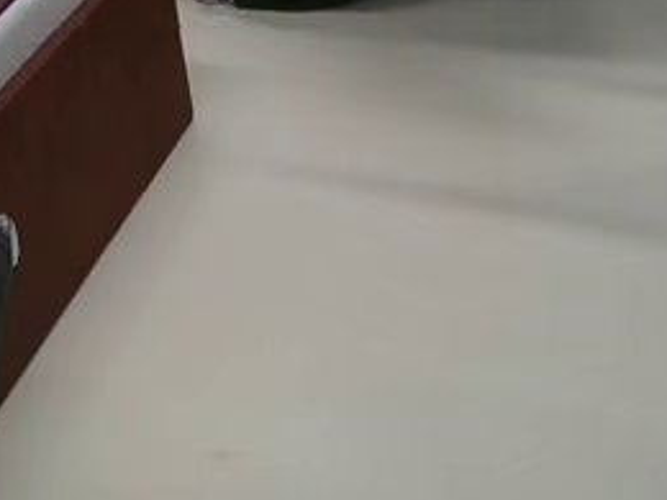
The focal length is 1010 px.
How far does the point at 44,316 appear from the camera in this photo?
7.55 inches

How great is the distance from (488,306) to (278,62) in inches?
3.70

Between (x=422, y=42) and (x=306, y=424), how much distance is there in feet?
0.38

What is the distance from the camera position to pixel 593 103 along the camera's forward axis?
23.2cm

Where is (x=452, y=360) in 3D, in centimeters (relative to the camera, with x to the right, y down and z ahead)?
(2.1, 1.9, 18.4)

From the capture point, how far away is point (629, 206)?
0.21 meters

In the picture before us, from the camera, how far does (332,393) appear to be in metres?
0.18

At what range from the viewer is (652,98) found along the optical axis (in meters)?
0.23

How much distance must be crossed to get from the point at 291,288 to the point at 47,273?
0.05 metres

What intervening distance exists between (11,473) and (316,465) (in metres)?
0.05

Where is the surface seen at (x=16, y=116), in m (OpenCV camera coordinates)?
(-0.054, -0.023, 0.168)

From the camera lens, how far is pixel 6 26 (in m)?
0.17

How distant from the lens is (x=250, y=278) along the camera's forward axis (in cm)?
20.2

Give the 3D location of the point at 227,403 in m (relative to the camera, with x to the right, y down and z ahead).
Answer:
(-0.019, 0.027, 0.181)

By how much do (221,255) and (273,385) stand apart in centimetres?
3.6

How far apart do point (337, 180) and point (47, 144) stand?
6.6 cm

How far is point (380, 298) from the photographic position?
0.643 feet

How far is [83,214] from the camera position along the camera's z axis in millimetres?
198

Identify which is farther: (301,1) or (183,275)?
(301,1)
